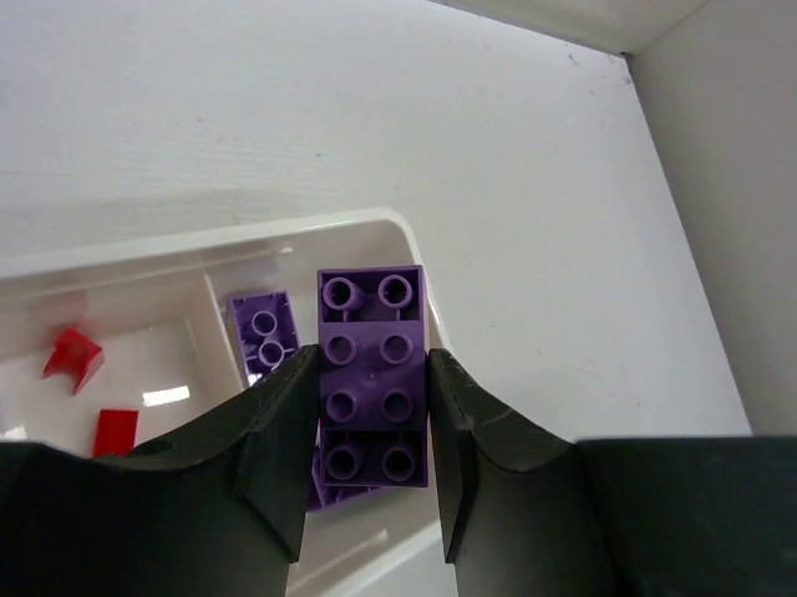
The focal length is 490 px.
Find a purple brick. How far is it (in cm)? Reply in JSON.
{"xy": [371, 332], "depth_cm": 14.0}
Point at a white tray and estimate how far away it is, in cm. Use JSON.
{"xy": [145, 297], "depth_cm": 20.3}
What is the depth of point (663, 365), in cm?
46.7
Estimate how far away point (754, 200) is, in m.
0.532
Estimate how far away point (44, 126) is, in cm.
24.8
